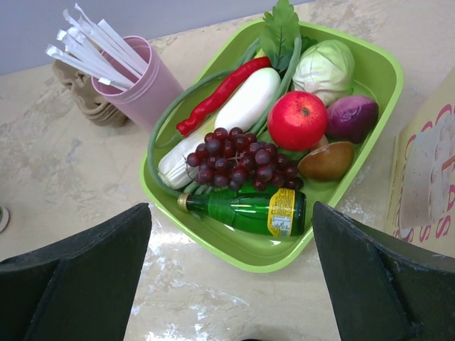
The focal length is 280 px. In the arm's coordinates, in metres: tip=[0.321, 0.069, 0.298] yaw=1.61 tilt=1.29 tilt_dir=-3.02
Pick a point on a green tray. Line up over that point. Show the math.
Green tray: at (378, 74)
Spot straight below the gripper: (284, 255)
Gap right in the image ≈ 0.151 m
Gap up in the image ≈ 0.244 m
Image right, in the arm's axes = (cos(yaw), sin(yaw)) = (cos(1.61), sin(1.61)) = (-0.039, 0.999)
Image up, in the arm's axes = (-sin(yaw), cos(yaw)) = (-0.999, -0.039)
Move = gap right · image right + gap up · image up = 0.151 · (-0.039, 0.999) + 0.244 · (-0.999, -0.039) = (-0.250, 0.141) m
New position = tip + move = (0.321, 0.069) + (-0.250, 0.141) = (0.071, 0.210) m
Length of the move = √((-0.250)² + 0.141²) = 0.287 m
Lined up before moving (within 0.02 m)? 0.287 ≥ 0.02, so no
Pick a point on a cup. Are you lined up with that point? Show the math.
Cup: at (144, 102)
Spot straight below the gripper: (284, 255)
Gap right in the image ≈ -0.182 m
Gap up in the image ≈ 0.219 m
Image right, in the arm's axes = (cos(yaw), sin(yaw)) = (cos(1.61), sin(1.61)) = (-0.039, 0.999)
Image up, in the arm's axes = (-sin(yaw), cos(yaw)) = (-0.999, -0.039)
Move = gap right · image right + gap up · image up = -0.182 · (-0.039, 0.999) + 0.219 · (-0.999, -0.039) = (-0.212, -0.190) m
New position = tip + move = (0.321, 0.069) + (-0.212, -0.190) = (0.109, -0.121) m
Length of the move = √((-0.212)² + (-0.190)²) = 0.285 m
Lined up (within 0.02 m)? 0.285 ≥ 0.02, so no
